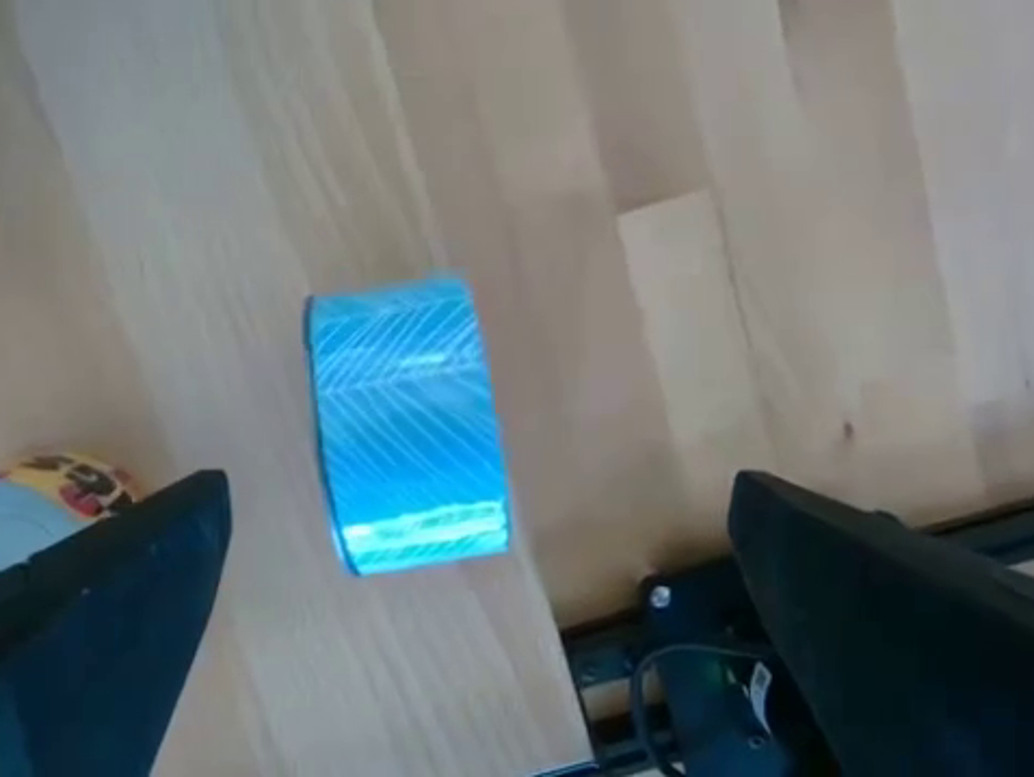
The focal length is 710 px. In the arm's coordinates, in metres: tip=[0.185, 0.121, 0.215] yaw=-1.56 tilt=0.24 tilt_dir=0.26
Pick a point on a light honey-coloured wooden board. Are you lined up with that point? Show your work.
Light honey-coloured wooden board: pixel (139, 161)
Where the gripper would land: (491, 473)
Offset right in the picture ≈ -0.091 m
Offset up in the picture ≈ 0.067 m
Picture right, in the arm's axes = (cos(yaw), sin(yaw)) = (cos(-1.56), sin(-1.56)) = (0.011, -1.000)
Picture up, in the arm's axes = (-sin(yaw), cos(yaw)) = (1.000, 0.011)
Move = offset right × picture right + offset up × picture up = -0.091 × (0.011, -1.000) + 0.067 × (1.000, 0.011) = (0.066, 0.092) m
Goal = tip + move = (0.185, 0.121) + (0.066, 0.092) = (0.251, 0.213) m
Distance to move = √(0.066² + 0.092²) = 0.113 m
Lined up (within 0.02 m)? 0.113 ≥ 0.02, so no
